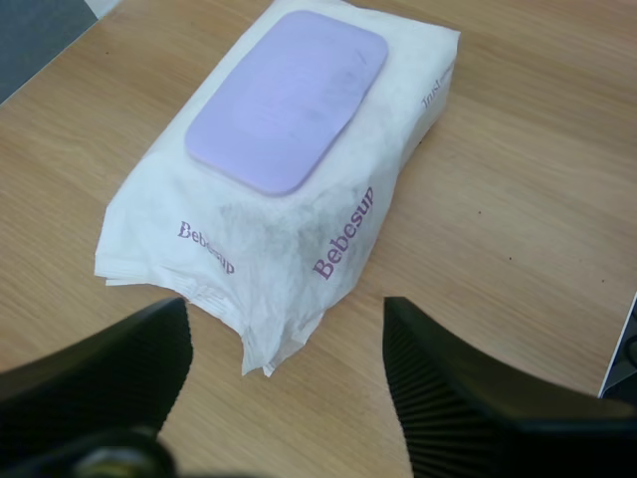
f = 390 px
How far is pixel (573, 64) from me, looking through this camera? I'd say 280 mm.
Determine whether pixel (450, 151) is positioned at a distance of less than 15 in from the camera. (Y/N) Y
